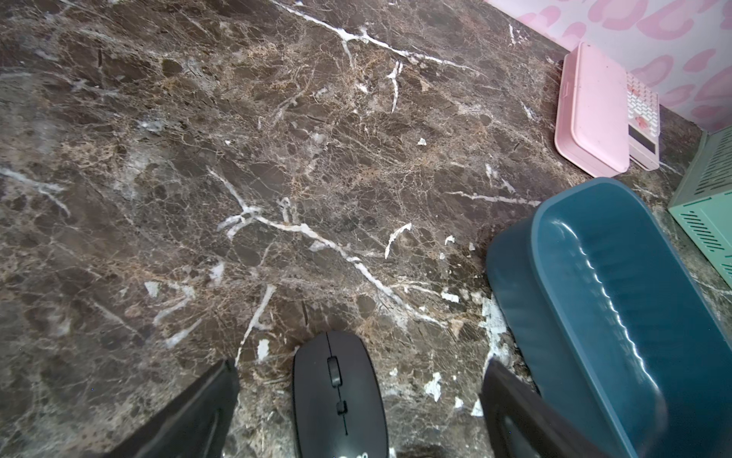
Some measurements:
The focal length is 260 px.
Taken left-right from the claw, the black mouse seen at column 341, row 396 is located 0.010 m to the left.
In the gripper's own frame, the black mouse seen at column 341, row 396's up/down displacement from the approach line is 0.073 m down.
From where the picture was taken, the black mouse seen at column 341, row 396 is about 0.161 m away.
